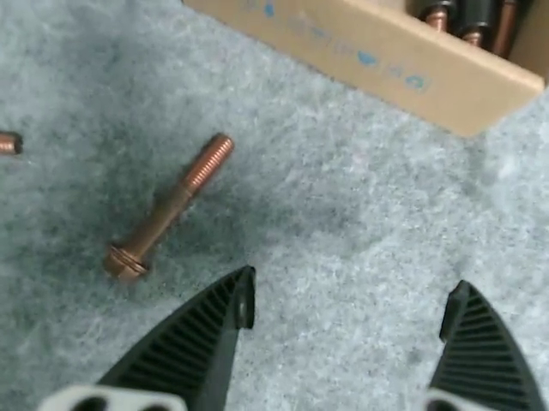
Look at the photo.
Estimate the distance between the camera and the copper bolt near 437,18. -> 17.9 cm.
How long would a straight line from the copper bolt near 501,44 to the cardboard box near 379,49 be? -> 7.2 cm.
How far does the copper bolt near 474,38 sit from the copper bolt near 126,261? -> 18.2 cm.
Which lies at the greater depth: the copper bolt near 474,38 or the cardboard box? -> The copper bolt.
